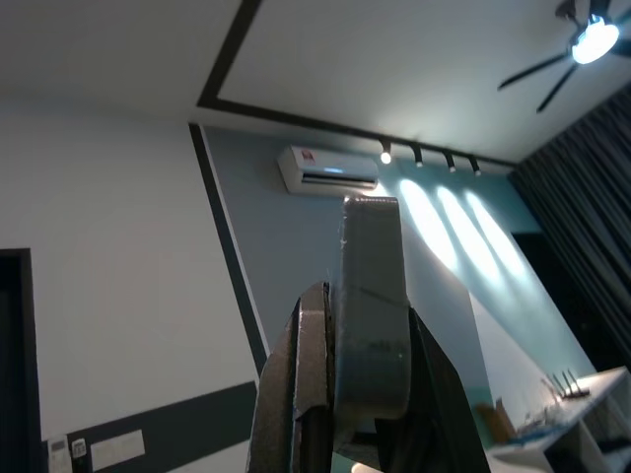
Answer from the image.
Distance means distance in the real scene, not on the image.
[request] How long would a straight line from the spot at pixel column 293, row 346 to the spot at pixel column 400, row 377 be? Reply in plain English.
[reply] I'd say 2.3 centimeters.
[request] what depth is the spot at pixel column 324, row 388 at
Reply in plain English.
[reply] It's 6.7 centimeters away.
[request] Estimate how far from the lens the spot at pixel column 400, row 377 is. Reply in plain English.
[reply] 6.5 centimeters, roughly.
[request] Is the spot at pixel column 322, row 337 at less than 3 centimeters from the camera?
[reply] no
